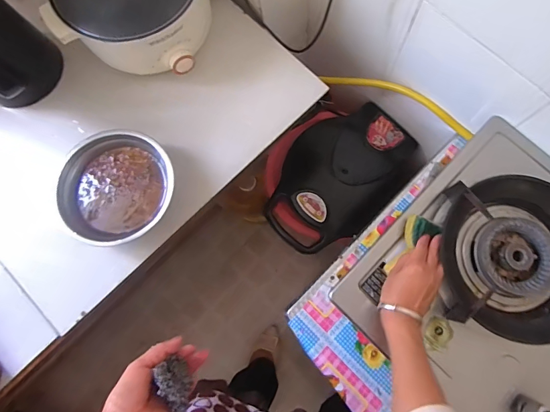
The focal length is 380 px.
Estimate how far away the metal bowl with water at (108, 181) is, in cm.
62.7
